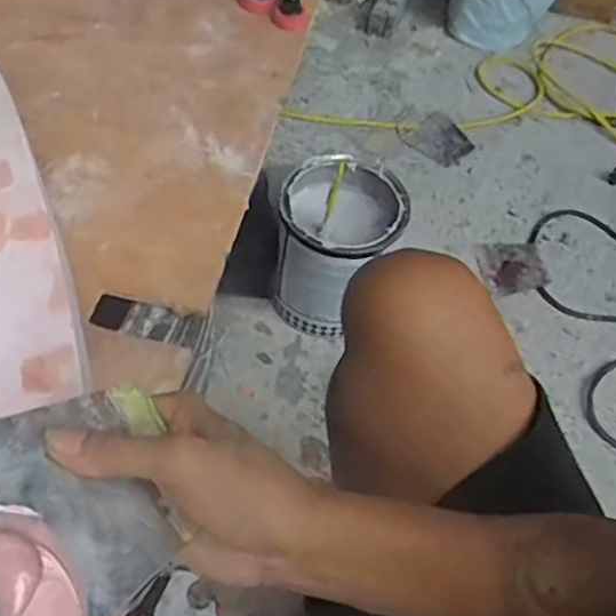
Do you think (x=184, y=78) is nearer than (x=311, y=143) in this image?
Yes

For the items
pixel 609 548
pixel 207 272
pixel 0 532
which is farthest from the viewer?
pixel 207 272

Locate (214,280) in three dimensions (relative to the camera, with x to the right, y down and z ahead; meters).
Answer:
(-0.094, -0.028, 0.660)

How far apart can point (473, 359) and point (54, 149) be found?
0.544 meters

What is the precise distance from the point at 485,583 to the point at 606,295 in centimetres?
78.5

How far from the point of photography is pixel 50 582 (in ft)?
0.925

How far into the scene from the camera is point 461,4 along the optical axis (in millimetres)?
1225

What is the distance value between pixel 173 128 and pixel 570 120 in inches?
30.24

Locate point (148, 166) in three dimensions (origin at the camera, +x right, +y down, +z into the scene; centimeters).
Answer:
(-18.1, -16.0, 72.9)

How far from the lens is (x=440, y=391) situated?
1.491ft

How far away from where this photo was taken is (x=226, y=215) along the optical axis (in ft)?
2.272

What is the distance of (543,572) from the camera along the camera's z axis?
363 millimetres

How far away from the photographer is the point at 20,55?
0.796 meters

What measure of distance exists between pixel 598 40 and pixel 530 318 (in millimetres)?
638

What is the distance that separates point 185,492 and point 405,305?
0.222 meters

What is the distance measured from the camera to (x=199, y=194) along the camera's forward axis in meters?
0.706

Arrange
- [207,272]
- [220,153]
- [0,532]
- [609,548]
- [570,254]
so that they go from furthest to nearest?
[570,254]
[220,153]
[207,272]
[609,548]
[0,532]

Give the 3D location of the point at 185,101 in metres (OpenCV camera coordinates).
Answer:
(-0.148, -0.251, 0.782)

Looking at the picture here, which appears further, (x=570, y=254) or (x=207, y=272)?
(x=570, y=254)

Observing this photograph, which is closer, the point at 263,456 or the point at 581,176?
the point at 263,456

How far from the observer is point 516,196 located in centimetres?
110.6

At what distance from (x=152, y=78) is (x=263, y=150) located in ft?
0.580

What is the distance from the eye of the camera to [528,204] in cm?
111.1
